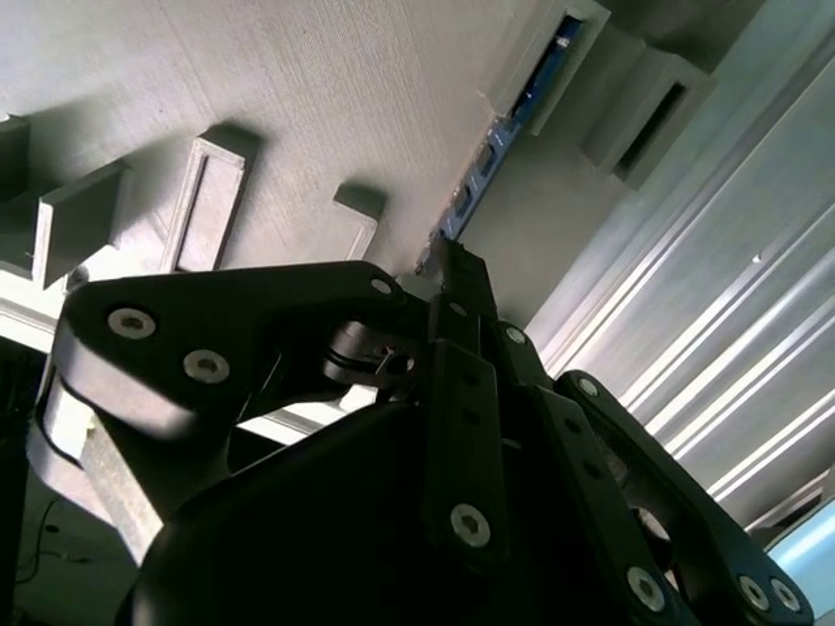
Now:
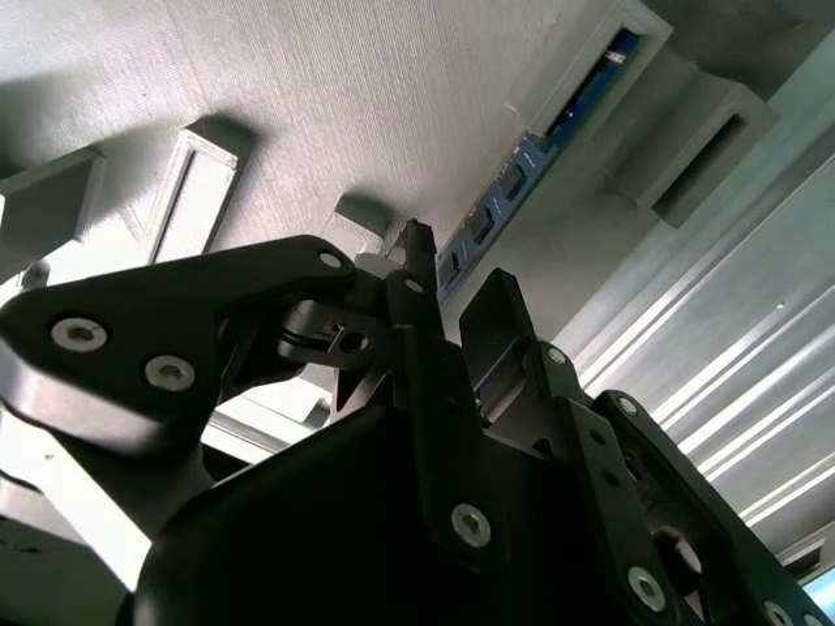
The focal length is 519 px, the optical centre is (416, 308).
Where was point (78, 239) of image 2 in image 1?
[113, 243]
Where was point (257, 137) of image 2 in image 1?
[261, 140]
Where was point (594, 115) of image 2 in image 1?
[549, 94]
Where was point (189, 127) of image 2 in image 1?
[201, 135]
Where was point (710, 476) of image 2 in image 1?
[708, 429]
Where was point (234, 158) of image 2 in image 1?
[241, 159]
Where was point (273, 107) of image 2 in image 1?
[272, 112]
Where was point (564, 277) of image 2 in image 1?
[546, 245]
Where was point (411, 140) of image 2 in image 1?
[396, 131]
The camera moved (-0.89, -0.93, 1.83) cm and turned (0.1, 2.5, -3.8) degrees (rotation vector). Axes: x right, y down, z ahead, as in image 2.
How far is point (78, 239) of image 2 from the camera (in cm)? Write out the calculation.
Match in image 1: (113, 243)
Lens distortion: small
With the camera's turn undone = (113, 243) rotated by (-0.1, -2.5, 3.8) degrees = (87, 221)
Parallax in y = 221 - 239 = -18 px
Pixels from centre = 221 - 308 = -87 px
Depth = (focal length * move down - pixels from centre * move ahead) / parallax = (519 * (-0.93) - (-87) * 1.83) / (-18) = (-482.67 - (-159.21)) / (-18) = -323.46 / (-18) = 18.0 cm
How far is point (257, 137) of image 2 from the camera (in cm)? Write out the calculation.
Match in image 1: (261, 140)
Lens distortion: small
With the camera's turn undone = (261, 140) rotated by (-0.1, -2.5, 3.8) degrees = (248, 128)
Parallax in x = 248 - 257 = -9 px, too small to triangulate
Depth by eye ~ 15.4 cm
